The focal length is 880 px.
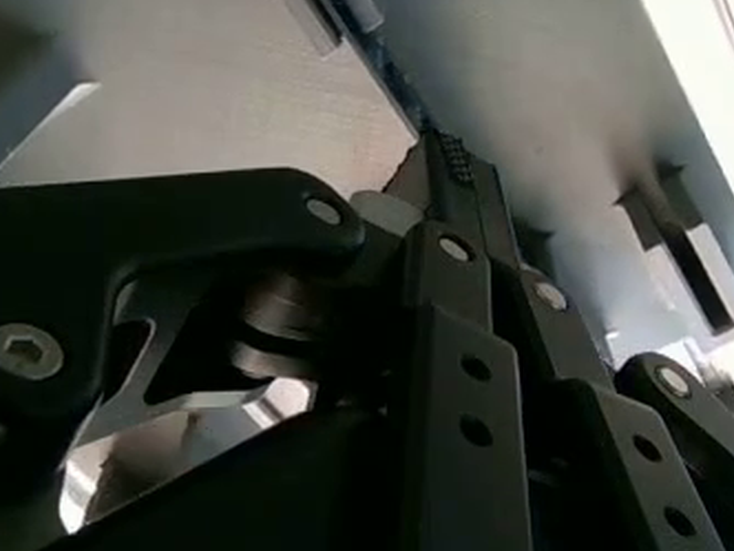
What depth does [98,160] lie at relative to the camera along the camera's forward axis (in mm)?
214

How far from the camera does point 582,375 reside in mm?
111

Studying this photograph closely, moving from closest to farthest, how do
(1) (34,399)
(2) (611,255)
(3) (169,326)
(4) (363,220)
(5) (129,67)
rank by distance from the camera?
(1) (34,399) → (3) (169,326) → (4) (363,220) → (5) (129,67) → (2) (611,255)

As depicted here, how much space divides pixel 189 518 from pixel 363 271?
0.170 feet

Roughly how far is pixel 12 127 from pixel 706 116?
15.4 centimetres

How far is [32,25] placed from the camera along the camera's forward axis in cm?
19.7

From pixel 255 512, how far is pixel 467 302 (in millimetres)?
46

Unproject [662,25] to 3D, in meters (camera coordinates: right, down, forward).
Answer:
(0.066, -0.056, 0.193)

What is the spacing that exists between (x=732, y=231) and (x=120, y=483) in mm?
190

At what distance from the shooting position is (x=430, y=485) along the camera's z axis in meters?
0.076

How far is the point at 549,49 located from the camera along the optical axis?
0.194 meters

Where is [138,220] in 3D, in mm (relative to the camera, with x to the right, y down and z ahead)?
(-26, -6, 99)

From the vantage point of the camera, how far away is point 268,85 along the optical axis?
0.201 meters

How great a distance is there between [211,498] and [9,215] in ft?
0.124

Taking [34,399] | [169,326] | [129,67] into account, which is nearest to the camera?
[34,399]

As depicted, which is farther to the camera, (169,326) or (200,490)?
(169,326)

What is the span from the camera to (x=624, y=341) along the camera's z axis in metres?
0.237

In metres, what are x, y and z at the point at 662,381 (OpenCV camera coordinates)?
(0.041, 0.015, 0.120)

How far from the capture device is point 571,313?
12.7 cm

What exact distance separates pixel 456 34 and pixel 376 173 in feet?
0.129

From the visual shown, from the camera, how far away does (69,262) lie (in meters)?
0.089

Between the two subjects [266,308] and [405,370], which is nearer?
[405,370]

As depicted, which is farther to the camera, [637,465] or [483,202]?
[483,202]
